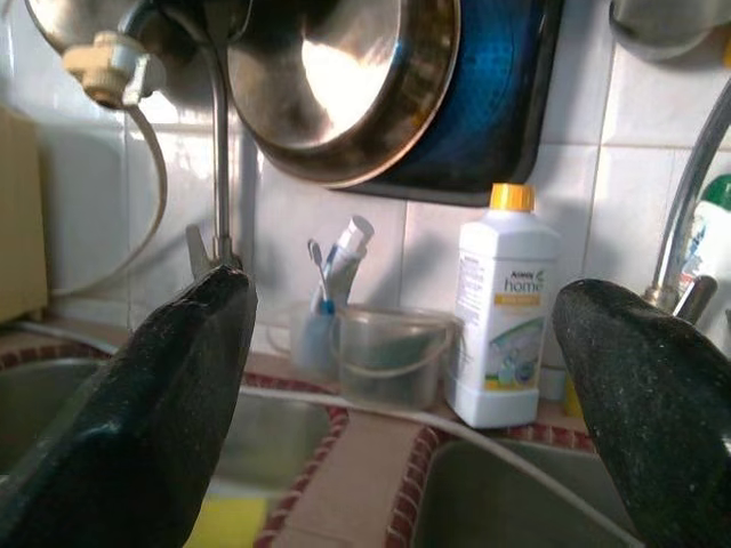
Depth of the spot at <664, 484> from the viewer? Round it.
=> Around 0.07 m.
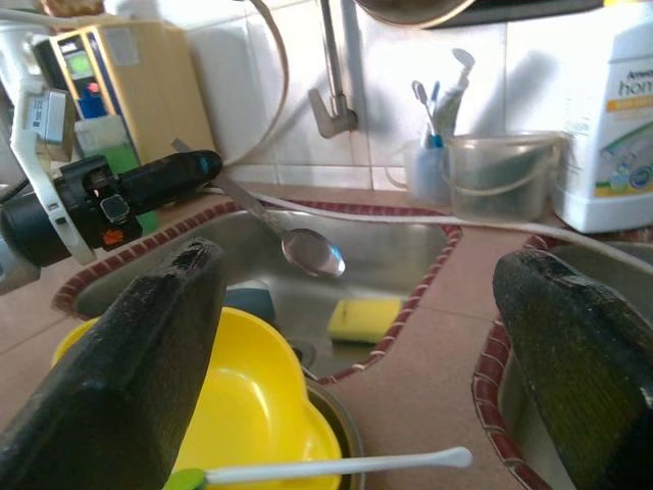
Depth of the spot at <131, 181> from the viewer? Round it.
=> Around 0.29 m.
